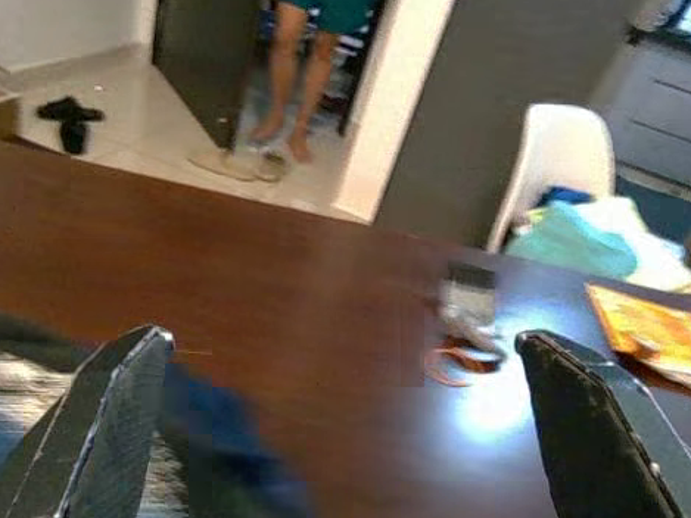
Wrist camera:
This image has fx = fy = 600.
Please report the distance between the lens and point (146, 420).
Options: 45.7 cm | 9.6 cm | 21.0 cm

9.6 cm

Tell me whether point (385, 456) is closer to the camera than point (623, 255).
Options: No | Yes

Yes

Point (643, 337) is how far from the camera?
Options: 31.2 cm | 60.1 cm | 115.4 cm | 221.9 cm

60.1 cm

What is the distance between the camera and point (310, 218)?
Options: 113.3 cm | 62.3 cm

62.3 cm

how far away is point (513, 245) from the camera in this shot
Options: 189.4 cm | 114.3 cm

114.3 cm

What's the range from the camera to point (417, 483)?
Options: 20.3 cm | 37.8 cm

37.8 cm

